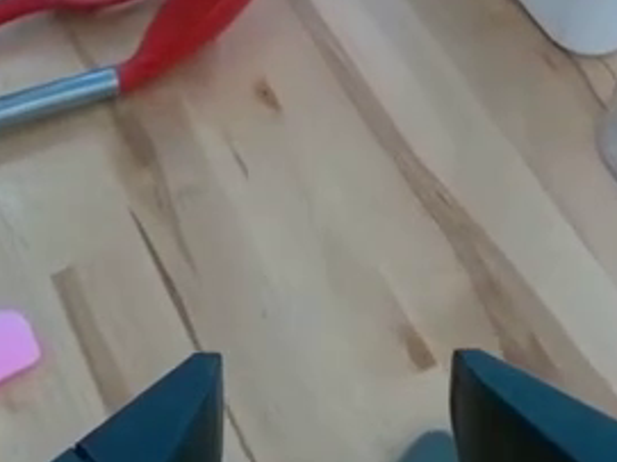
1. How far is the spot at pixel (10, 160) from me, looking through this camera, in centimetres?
34.6 centimetres
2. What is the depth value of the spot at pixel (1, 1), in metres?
0.370 metres
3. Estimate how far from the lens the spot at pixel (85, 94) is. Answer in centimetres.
35.2 centimetres
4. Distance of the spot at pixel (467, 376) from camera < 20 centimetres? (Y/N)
Y
